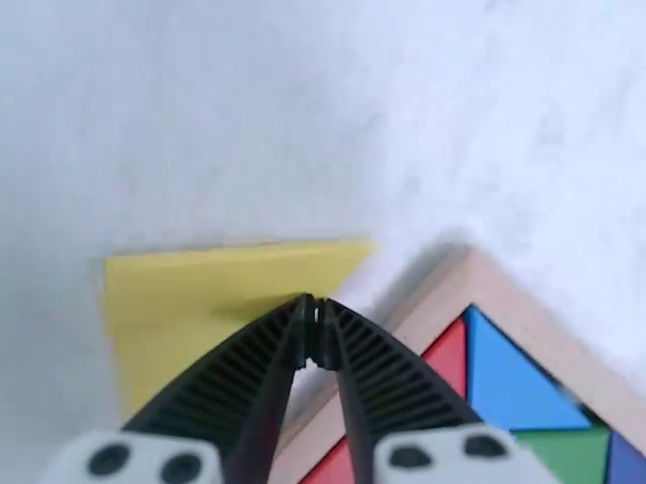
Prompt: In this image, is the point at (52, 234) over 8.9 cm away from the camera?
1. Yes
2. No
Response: 1.

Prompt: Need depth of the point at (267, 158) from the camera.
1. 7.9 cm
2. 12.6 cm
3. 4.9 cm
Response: 2.

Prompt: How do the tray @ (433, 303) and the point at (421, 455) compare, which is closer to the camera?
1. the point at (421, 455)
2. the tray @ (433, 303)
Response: 1.

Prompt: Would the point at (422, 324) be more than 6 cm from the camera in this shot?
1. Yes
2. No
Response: 1.

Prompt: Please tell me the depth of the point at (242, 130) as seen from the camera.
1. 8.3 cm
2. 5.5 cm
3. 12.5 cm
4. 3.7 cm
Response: 3.

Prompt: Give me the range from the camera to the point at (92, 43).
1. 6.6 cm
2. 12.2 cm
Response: 2.

